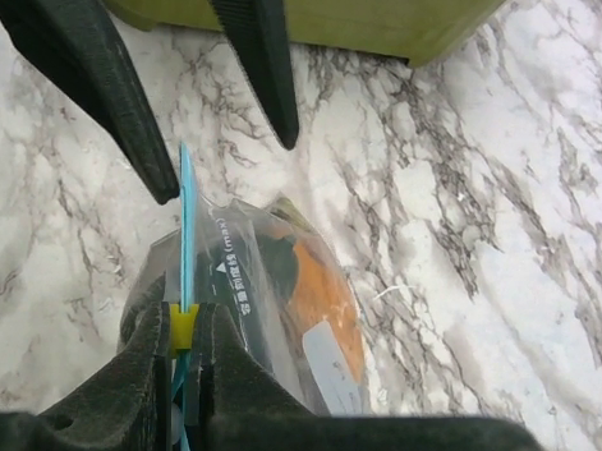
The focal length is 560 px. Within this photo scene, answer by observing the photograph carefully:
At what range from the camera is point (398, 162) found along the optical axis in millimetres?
496

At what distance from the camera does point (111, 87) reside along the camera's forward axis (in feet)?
0.423

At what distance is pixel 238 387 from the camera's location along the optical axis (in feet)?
0.283

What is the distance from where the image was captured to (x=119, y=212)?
38.7 cm

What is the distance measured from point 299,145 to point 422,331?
17.7 cm

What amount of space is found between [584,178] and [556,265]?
106mm

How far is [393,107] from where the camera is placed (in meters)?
0.517

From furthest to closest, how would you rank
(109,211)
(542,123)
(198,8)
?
(542,123) → (198,8) → (109,211)

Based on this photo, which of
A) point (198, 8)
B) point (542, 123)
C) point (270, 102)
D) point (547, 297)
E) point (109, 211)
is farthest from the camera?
point (542, 123)

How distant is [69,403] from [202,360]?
0.089ft

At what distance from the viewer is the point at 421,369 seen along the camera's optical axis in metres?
0.429

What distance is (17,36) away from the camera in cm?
16.1

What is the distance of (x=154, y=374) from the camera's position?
91 mm

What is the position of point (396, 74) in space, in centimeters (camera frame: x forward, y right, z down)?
(53.4, 8.5, -13.9)

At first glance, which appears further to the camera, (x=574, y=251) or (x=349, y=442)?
(x=574, y=251)

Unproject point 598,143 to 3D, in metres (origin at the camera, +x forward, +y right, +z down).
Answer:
(0.595, 0.289, -0.080)

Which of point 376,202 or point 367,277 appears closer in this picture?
point 367,277

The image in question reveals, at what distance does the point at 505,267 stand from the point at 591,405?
12.5 centimetres

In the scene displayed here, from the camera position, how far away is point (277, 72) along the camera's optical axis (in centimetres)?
15.0

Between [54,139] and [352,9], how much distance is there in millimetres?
249

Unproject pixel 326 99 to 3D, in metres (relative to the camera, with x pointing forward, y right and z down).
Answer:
(0.494, 0.020, -0.110)

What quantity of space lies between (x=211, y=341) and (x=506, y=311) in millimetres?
414

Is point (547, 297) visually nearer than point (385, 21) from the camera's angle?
No
